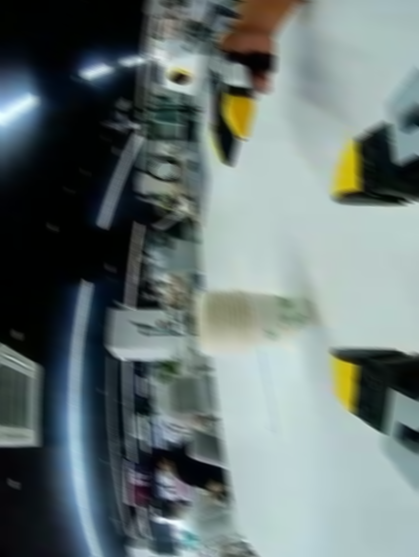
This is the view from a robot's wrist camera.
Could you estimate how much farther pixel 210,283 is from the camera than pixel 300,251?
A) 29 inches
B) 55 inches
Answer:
A
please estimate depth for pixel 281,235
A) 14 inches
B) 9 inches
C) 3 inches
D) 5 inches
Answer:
A
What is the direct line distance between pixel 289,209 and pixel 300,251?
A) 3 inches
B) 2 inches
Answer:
A
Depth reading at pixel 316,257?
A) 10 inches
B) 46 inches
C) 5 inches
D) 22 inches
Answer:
A
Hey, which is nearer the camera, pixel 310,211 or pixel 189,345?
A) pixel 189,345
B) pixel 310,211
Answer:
B
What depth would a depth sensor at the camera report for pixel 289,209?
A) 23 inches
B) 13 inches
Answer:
B
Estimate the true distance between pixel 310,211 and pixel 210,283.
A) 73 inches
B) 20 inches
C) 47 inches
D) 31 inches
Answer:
D
